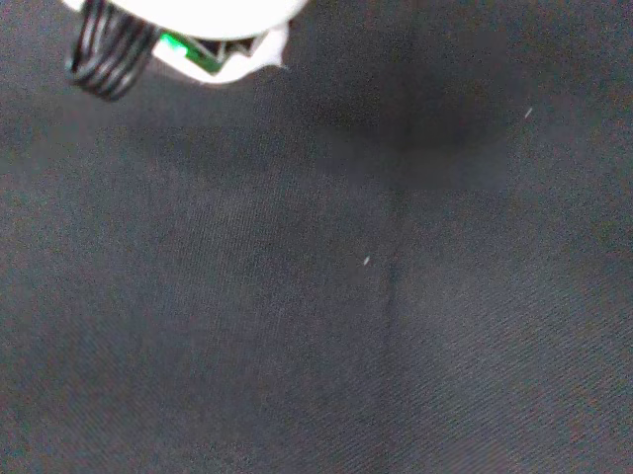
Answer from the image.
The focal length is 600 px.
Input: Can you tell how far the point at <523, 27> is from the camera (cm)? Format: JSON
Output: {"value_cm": 17.6}
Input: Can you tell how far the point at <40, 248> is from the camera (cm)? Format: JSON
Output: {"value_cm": 14.3}
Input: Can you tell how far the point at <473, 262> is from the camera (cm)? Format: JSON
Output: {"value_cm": 14.3}
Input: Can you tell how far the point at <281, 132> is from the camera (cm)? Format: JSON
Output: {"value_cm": 15.8}
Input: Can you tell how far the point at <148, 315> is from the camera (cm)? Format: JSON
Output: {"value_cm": 13.6}
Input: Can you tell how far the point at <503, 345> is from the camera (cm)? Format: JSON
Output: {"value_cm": 13.5}
